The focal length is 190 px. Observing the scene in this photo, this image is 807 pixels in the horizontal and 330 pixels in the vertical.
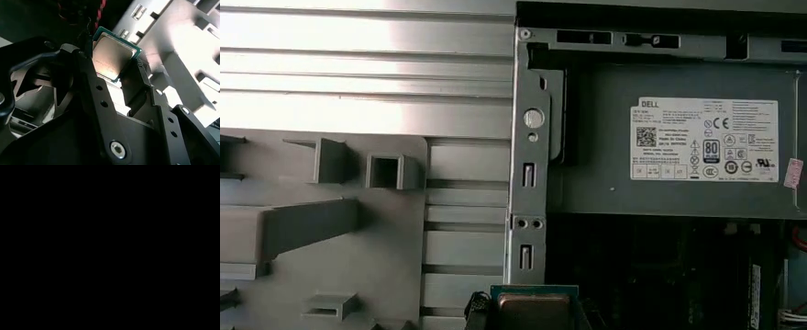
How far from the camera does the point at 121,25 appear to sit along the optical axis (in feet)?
0.49

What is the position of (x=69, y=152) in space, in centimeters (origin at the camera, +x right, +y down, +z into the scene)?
(-1.3, 2.3, 6.4)

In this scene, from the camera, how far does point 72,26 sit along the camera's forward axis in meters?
0.28

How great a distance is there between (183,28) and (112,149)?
1.022 ft

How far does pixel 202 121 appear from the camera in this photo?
25.5cm

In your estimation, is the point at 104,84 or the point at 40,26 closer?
the point at 104,84

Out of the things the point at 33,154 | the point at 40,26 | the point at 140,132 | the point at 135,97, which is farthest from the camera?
the point at 40,26

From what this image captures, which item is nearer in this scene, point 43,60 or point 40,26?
point 43,60

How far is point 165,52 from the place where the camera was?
0.35m

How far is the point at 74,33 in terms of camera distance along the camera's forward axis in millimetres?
265

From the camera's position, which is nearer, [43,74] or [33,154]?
[33,154]

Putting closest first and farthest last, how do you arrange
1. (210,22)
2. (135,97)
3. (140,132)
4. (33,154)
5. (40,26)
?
(33,154) < (140,132) < (135,97) < (40,26) < (210,22)

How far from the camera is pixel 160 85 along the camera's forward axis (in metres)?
0.37

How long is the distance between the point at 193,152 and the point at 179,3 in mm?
264

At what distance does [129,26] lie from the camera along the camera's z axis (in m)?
0.15

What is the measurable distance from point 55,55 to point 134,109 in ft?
0.21

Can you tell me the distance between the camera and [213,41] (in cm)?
34.4

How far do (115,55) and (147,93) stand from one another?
4.0 cm

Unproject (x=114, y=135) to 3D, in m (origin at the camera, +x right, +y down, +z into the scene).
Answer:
(0.001, 0.019, 0.069)

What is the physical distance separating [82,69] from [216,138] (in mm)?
2091

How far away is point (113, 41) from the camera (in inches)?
5.47

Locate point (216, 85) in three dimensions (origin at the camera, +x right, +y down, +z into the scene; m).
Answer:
(0.209, 0.005, 0.391)
